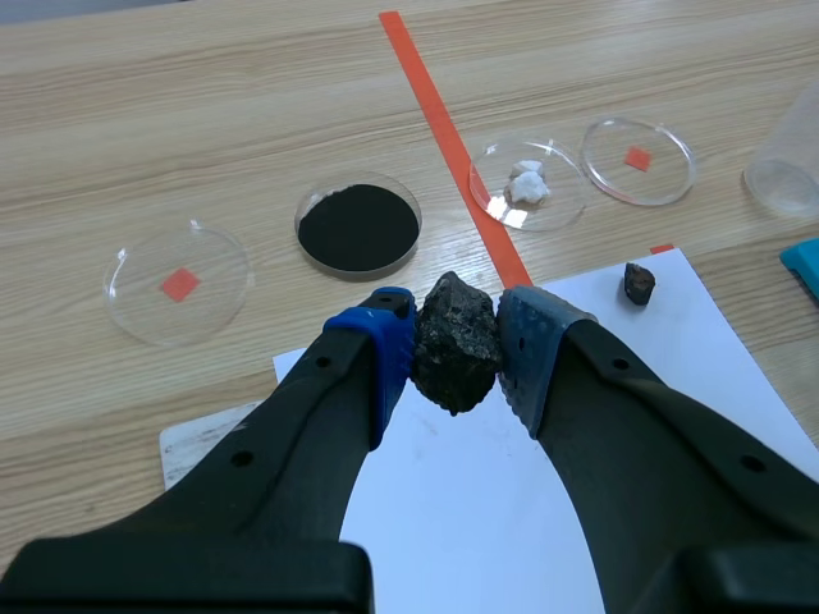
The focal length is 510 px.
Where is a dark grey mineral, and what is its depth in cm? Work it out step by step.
Position in the image: (456, 365)
Edge pixels: (417, 321), (497, 372)
Apparent size = sqrt((497 - 417)**2 + (372 - 321)**2) = 95 px
Real size ~ 2.6 cm
Depth = focal length * real size / apparent size = 510 * 2.6 / 95 = 14.0 cm
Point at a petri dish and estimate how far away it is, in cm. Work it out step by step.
Position in the image: (174, 287)
Edge pixels: (112, 315), (247, 260)
Apparent size = sqrt((247 - 112)**2 + (315 - 260)**2) = 146 px
Real size ~ 9.0 cm
Depth = focal length * real size / apparent size = 510 * 9.0 / 146 = 31.4 cm
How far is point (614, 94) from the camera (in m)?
0.438
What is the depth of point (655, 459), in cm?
8.4
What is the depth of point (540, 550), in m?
0.264
